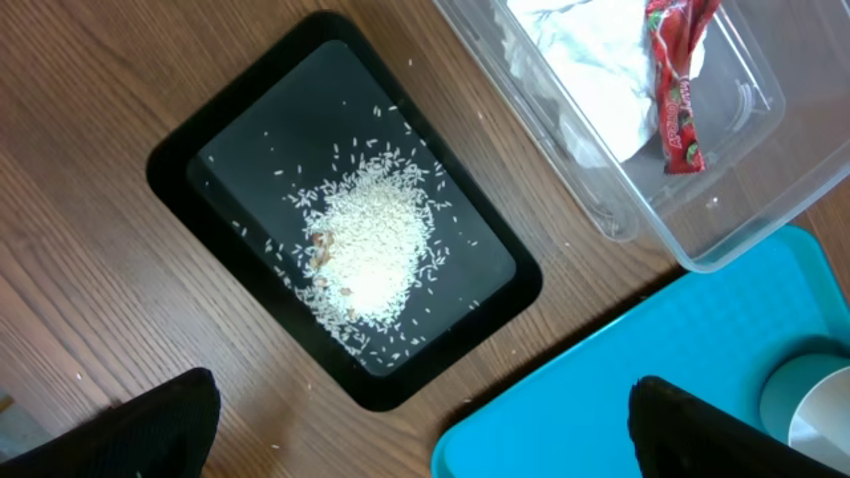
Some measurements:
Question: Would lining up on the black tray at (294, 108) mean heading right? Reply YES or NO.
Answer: NO

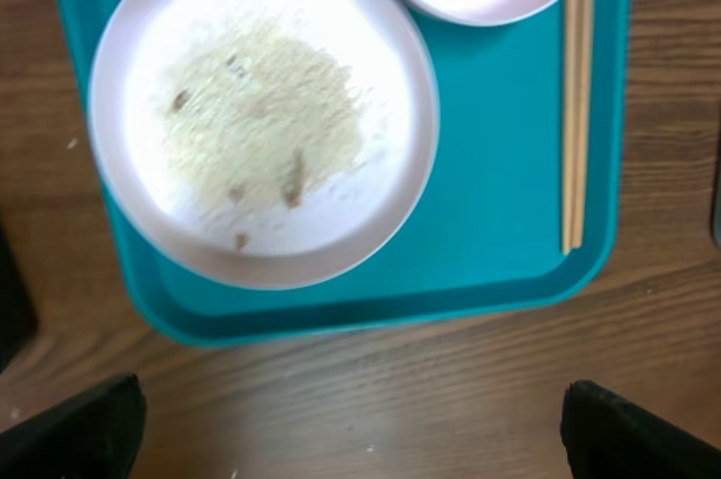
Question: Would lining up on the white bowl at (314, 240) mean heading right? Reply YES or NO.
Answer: NO

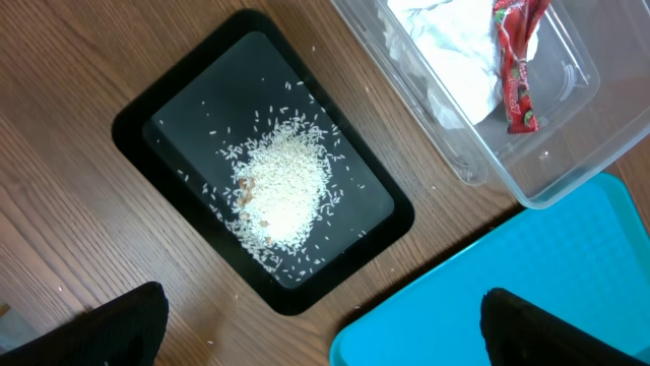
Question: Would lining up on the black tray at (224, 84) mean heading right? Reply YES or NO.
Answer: NO

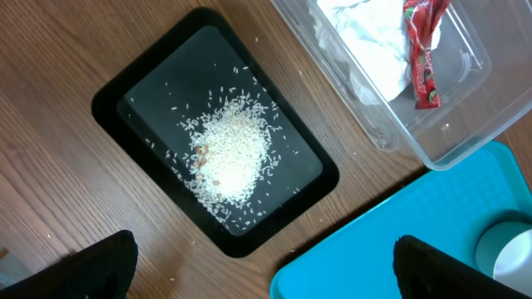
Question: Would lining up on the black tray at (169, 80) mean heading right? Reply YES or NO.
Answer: NO

